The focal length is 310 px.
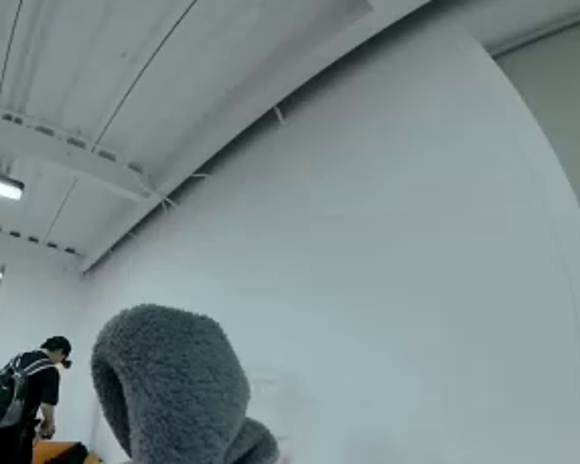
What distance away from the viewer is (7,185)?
1.447 m

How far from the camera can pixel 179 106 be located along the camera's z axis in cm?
171.2

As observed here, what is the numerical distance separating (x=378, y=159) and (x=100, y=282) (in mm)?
2733

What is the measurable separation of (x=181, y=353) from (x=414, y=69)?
1.515 metres

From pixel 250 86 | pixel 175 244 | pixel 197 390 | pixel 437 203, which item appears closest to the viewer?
pixel 197 390

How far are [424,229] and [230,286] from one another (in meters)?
0.884

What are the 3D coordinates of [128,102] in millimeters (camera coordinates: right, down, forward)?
(-864, -802, 1613)

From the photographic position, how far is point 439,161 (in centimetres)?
108.7

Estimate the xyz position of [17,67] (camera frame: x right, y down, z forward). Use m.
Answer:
(-1.354, -1.024, 1.216)

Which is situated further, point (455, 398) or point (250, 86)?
point (250, 86)

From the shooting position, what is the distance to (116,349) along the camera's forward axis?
0.253 feet

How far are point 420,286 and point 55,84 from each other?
198.8cm

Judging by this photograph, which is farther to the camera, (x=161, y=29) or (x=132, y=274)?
(x=132, y=274)

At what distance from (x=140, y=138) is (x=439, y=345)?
1932 mm

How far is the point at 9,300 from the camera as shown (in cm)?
218.8

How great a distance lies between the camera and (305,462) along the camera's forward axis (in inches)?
34.23

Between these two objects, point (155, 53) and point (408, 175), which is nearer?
point (408, 175)

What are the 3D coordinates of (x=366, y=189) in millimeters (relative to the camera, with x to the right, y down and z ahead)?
(284, -160, 1221)

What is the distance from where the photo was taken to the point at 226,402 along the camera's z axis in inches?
3.12

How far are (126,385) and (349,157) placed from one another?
1.339 metres

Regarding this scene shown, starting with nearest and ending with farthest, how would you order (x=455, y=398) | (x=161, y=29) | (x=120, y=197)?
(x=455, y=398)
(x=161, y=29)
(x=120, y=197)

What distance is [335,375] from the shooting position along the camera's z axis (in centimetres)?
97.4

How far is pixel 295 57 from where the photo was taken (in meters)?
1.476
